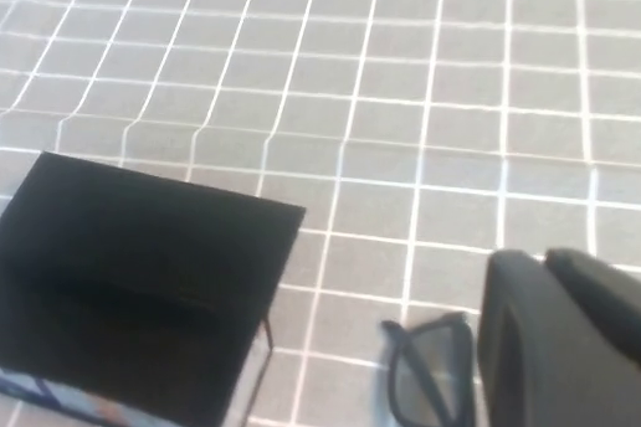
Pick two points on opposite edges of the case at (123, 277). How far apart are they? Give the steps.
Actual size ≈ 13.8 cm
Endpoints: (76, 418), (157, 176)
Apparent size = √((157 - 76)² + (418 - 176)²) = 255 px
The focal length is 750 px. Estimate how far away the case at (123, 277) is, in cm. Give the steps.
Depth = focal length · actual size / apparent size = 750 · 13.8 / 255 = 40.6 cm
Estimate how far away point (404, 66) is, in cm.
53.6
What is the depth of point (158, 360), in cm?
37.3
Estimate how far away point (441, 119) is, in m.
0.500
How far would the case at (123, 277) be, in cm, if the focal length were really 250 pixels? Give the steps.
Depth = focal length · actual size / apparent size = 250 · 13.8 / 255 = 13.5 cm
